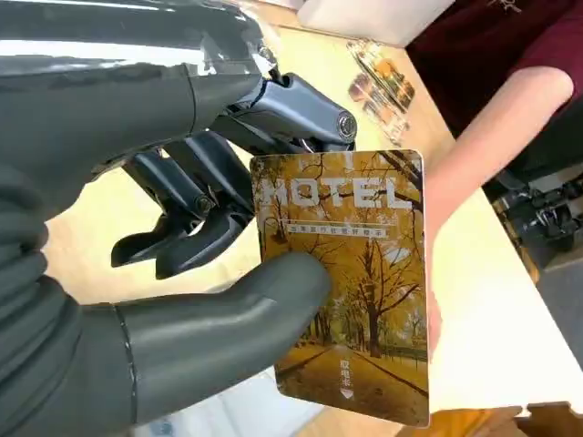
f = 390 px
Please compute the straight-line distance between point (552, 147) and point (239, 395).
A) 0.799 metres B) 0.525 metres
A) 0.799 metres
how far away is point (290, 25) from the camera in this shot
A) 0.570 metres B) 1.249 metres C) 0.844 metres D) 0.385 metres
D) 0.385 metres
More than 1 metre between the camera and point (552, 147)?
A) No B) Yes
A) No
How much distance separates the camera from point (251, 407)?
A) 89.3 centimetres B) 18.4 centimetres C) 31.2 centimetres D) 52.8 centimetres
B) 18.4 centimetres
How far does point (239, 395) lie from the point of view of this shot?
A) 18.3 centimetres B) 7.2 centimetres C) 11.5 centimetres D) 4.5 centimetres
A) 18.3 centimetres
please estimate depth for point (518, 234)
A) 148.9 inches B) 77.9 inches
B) 77.9 inches
